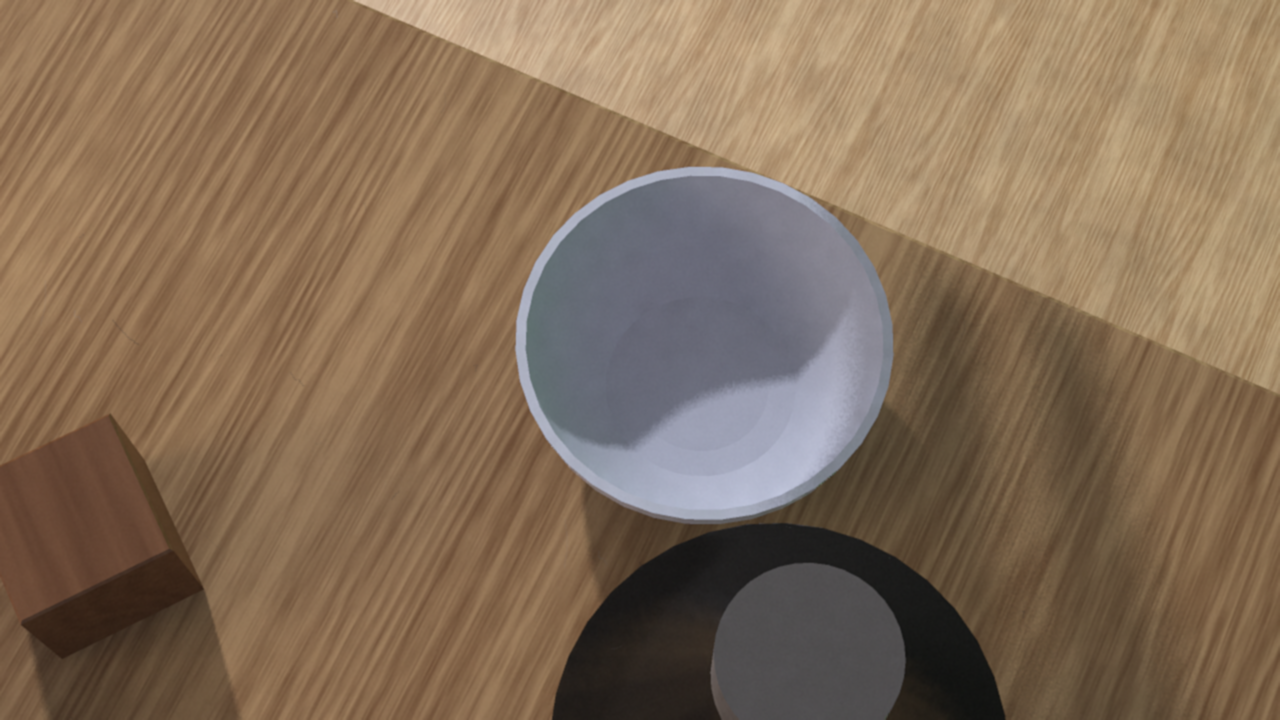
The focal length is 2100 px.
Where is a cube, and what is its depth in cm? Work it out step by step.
Pixel: (88, 539)
Opposite edges: (38, 448), (123, 628)
Size in the image = √((123 − 38)² + (628 − 448)²) = 199 px
Real size ≈ 6.3 cm
Distance from the camera = focal length × real size / size in the image = 2100 × 6.3 / 199 = 66.5 cm
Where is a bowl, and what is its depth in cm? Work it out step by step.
Pixel: (704, 344)
Opposite edges: (516, 345), (892, 345)
Size in the image = 892 − 516 = 376 px
Real size ≈ 11.2 cm
Distance from the camera = focal length × real size / size in the image = 2100 × 11.2 / 376 = 62.6 cm
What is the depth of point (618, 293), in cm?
67.2
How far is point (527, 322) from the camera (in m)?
0.633
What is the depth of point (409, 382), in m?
0.676
